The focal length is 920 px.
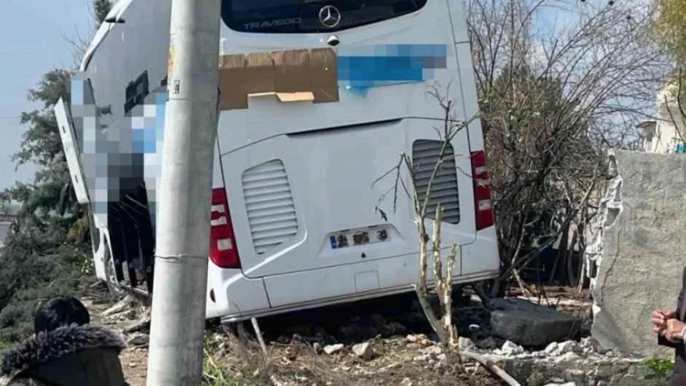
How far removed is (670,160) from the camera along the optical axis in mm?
6489

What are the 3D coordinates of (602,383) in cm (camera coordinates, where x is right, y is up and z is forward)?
(177, -129, 626)

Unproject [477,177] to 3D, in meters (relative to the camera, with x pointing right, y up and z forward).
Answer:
(1.05, 0.12, 7.18)

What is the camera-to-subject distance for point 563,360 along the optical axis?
20.9 feet

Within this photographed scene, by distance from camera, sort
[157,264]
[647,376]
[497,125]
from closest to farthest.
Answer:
[157,264], [647,376], [497,125]

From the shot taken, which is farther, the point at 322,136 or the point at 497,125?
the point at 497,125

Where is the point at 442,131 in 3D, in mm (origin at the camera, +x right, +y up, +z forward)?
(768, 477, 7121)

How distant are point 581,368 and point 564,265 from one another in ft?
16.8

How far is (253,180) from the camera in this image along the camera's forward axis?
6946 mm

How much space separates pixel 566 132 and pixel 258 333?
178 inches

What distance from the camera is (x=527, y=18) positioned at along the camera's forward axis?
13.0m

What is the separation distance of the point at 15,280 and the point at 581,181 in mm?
6728

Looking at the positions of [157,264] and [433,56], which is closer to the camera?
[157,264]

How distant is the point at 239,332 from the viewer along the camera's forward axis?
6.85m

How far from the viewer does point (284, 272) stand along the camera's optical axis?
695cm

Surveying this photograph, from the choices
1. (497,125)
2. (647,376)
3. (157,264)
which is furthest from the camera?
(497,125)

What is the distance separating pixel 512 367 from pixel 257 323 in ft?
6.46

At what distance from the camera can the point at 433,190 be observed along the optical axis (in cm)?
712

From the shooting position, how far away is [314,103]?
7.00 meters

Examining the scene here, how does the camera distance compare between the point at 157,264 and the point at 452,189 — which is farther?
the point at 452,189

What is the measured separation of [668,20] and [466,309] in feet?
28.9

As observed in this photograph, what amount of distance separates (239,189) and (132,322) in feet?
8.87

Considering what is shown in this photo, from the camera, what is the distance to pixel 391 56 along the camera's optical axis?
7071 mm
